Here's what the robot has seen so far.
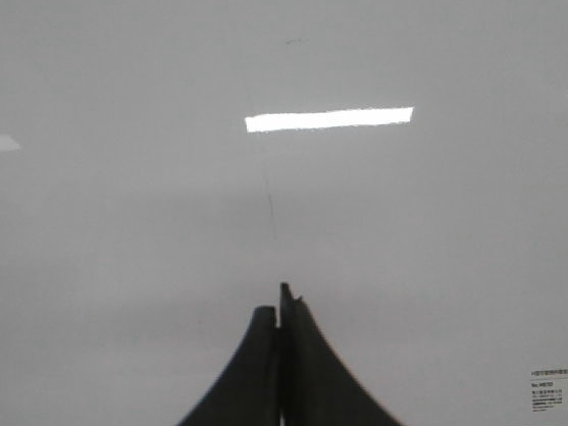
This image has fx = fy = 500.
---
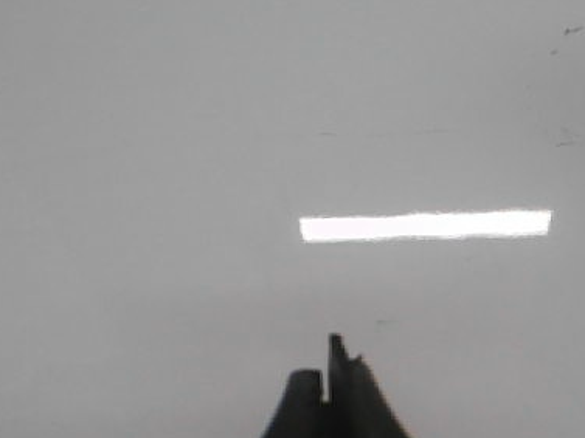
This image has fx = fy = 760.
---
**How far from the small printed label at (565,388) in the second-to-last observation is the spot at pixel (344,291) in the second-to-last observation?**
15.1 cm

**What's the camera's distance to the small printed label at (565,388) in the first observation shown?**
32.1 cm

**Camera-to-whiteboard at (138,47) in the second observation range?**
41.3 cm

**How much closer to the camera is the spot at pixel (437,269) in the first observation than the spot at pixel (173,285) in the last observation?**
8.7 cm

